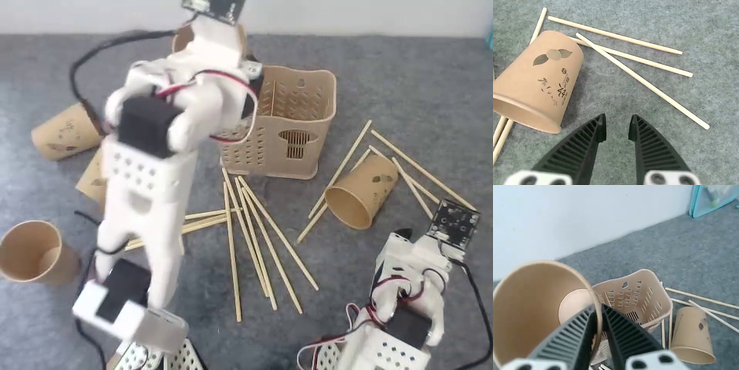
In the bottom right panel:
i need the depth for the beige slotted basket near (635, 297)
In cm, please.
30.8cm

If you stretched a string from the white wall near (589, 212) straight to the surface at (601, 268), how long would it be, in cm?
13.3cm

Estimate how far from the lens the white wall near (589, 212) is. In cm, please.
40.6cm

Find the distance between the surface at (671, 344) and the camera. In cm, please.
30.5cm

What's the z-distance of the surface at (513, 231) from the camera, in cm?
37.5cm

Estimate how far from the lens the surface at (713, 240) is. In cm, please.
40.9cm

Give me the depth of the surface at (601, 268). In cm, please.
40.1cm

